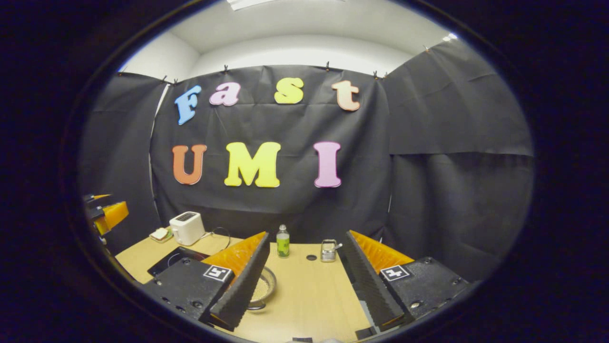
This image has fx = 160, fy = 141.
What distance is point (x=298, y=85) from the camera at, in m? 0.902
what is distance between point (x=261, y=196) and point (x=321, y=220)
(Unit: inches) 16.2
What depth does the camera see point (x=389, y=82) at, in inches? 32.4
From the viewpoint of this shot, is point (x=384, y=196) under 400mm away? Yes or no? No.
